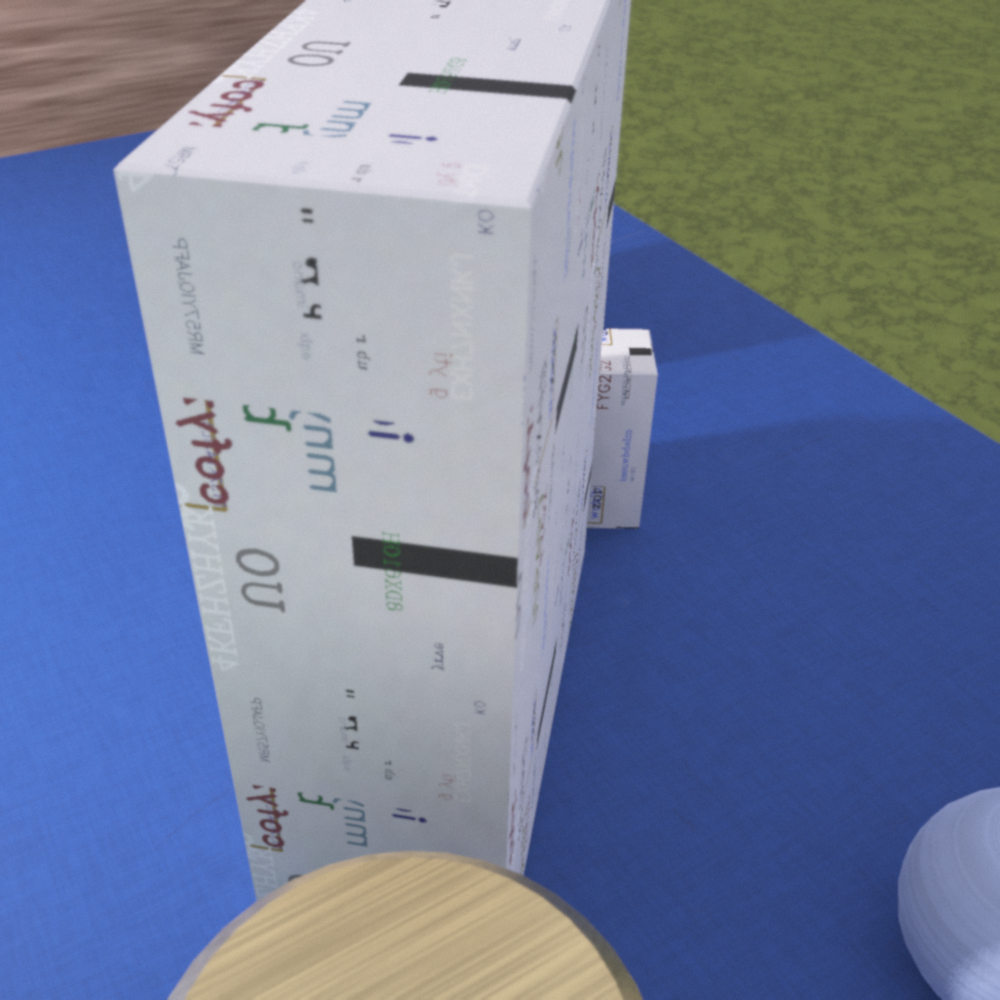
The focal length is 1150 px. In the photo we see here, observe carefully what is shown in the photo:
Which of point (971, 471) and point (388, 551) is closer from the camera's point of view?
point (388, 551)

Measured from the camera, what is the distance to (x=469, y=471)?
0.186 meters

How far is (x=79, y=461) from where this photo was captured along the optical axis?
0.451m

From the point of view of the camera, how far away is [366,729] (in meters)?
0.231

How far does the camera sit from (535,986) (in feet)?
0.552

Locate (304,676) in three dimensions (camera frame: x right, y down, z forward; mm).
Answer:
(-38, 34, 224)

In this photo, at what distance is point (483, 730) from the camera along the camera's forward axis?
0.737 feet

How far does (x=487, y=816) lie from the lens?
0.241 m

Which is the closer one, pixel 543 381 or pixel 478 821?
pixel 543 381

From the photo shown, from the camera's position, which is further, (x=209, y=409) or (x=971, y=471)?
(x=971, y=471)

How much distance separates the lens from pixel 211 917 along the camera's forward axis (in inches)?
11.71

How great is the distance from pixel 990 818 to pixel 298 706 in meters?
0.158

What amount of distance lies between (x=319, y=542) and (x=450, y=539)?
0.024 meters

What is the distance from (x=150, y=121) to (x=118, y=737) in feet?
1.644

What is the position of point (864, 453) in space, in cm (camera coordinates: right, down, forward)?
(14.7, -1.9, 46.5)

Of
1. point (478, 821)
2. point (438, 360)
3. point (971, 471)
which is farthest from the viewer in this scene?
point (971, 471)

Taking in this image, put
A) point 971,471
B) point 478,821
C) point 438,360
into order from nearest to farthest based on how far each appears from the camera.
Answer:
point 438,360 → point 478,821 → point 971,471

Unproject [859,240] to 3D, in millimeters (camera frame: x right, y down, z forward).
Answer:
(708, -511, 2269)

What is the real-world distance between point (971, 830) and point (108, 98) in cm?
64.5

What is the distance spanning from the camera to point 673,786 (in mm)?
333

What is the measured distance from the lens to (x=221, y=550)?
207 mm
